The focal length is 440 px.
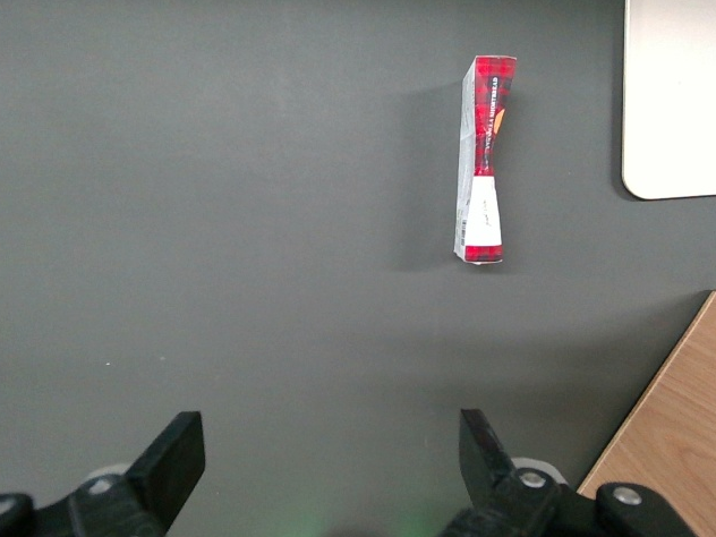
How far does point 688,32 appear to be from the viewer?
1.703ft

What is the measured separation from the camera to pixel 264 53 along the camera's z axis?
1.793 feet

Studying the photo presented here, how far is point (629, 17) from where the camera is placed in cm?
51.9

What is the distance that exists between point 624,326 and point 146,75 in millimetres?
695

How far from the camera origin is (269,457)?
0.619 metres

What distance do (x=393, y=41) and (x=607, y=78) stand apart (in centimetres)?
26.4

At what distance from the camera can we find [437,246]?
0.567 meters

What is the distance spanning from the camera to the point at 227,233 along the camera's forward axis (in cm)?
57.8

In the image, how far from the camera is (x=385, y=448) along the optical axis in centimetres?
60.8

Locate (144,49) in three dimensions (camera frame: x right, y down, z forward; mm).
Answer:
(-268, -275, 553)

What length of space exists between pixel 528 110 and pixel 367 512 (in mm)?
585

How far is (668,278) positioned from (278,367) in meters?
0.524

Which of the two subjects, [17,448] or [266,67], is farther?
[17,448]

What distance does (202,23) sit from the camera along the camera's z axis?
0.545 metres

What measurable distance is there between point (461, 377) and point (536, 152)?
306 mm

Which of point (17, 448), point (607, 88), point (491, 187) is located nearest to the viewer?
point (491, 187)

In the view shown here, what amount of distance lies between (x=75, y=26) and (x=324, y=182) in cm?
36.7

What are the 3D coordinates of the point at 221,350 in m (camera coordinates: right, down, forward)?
(-0.187, 0.113, 0.601)

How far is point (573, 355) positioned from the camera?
0.577 m

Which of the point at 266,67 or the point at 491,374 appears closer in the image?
the point at 266,67

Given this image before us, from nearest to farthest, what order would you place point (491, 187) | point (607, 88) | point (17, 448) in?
1. point (491, 187)
2. point (607, 88)
3. point (17, 448)

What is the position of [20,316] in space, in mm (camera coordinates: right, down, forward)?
(-470, 67, 610)
